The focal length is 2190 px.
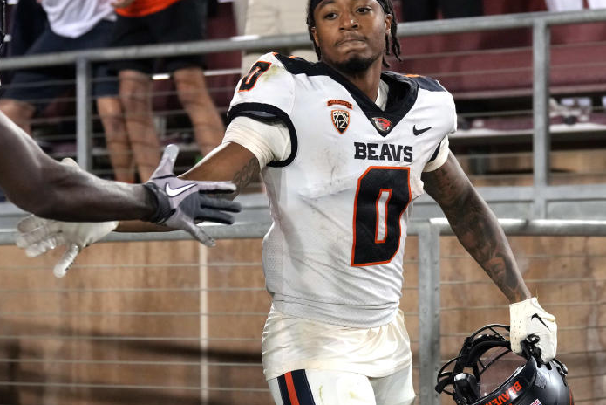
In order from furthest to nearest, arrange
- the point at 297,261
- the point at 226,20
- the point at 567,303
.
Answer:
1. the point at 226,20
2. the point at 567,303
3. the point at 297,261

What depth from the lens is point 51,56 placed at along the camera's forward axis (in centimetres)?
1160

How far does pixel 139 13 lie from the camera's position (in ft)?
37.5

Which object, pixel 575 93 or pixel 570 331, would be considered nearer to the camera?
pixel 570 331

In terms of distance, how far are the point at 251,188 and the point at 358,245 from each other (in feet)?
24.7

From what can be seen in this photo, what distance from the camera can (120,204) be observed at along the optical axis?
4.70 m

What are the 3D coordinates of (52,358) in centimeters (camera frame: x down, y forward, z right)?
(76, 1062, -122)

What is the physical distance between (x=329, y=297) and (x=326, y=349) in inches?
6.5

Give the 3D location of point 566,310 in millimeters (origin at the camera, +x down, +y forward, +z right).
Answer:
(468, 9527, 1145)

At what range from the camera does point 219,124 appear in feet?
36.1

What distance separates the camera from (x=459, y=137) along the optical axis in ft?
42.6

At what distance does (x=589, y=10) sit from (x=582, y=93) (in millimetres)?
2020

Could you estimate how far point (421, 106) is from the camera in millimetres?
6675

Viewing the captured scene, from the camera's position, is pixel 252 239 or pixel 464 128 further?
pixel 464 128

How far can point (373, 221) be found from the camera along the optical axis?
6344 mm

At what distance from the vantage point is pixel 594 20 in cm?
982

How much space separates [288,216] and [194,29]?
5.33m

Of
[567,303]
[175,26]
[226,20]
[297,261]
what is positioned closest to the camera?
[297,261]

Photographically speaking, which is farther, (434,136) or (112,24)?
(112,24)

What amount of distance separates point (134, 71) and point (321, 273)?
5.29m

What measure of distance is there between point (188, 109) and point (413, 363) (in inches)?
95.2

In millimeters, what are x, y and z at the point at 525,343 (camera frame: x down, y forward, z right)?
(449, 6990, 710)

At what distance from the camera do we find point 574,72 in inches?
461
